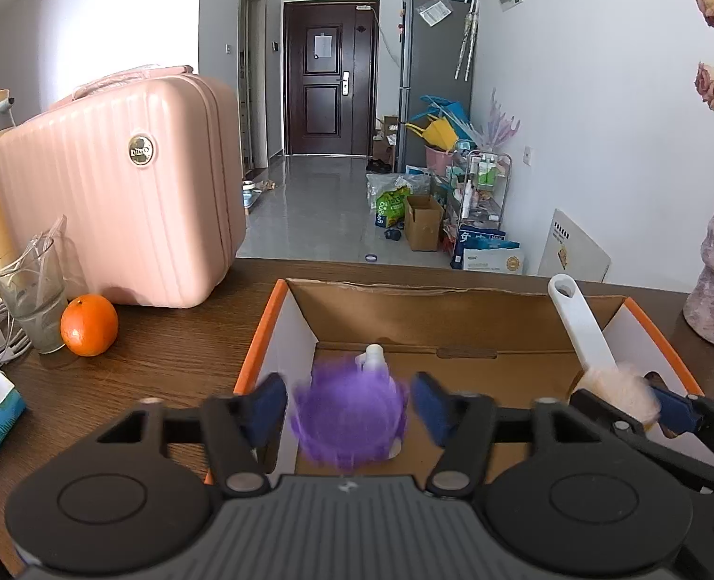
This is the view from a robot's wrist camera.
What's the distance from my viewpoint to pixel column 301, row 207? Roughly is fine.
approx. 2.81 meters
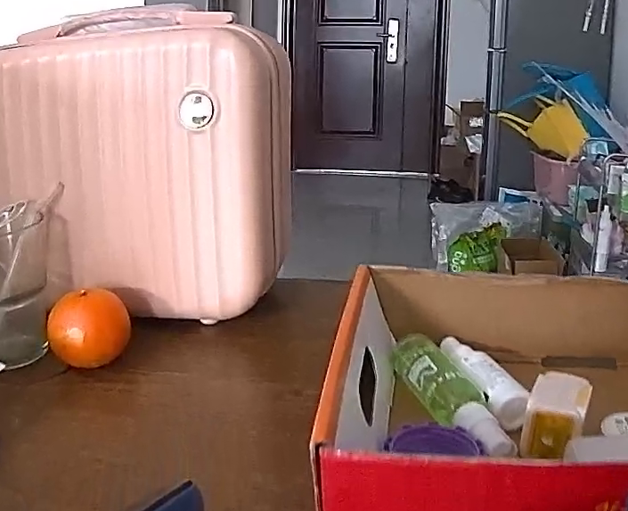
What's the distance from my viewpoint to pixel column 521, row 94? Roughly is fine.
approx. 2.78 meters
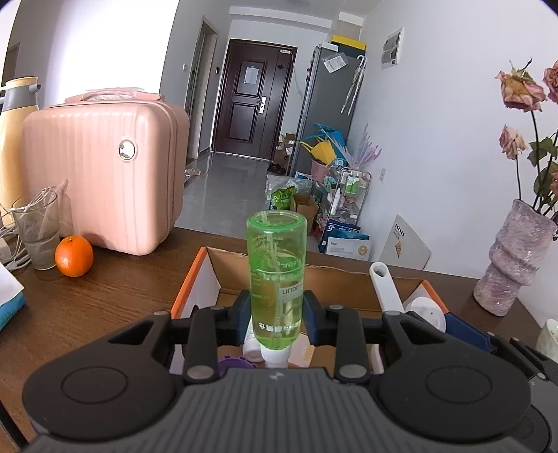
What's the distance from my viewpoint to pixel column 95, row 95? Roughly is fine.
approx. 0.31 meters
